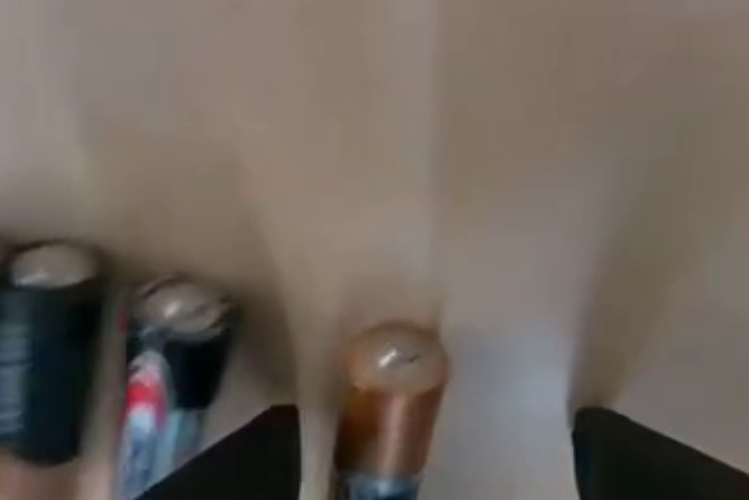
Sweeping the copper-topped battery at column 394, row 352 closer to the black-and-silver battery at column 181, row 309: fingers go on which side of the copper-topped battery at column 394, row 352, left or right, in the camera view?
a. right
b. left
a.
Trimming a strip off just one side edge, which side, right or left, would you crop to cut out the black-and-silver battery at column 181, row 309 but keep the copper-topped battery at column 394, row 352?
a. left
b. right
a.
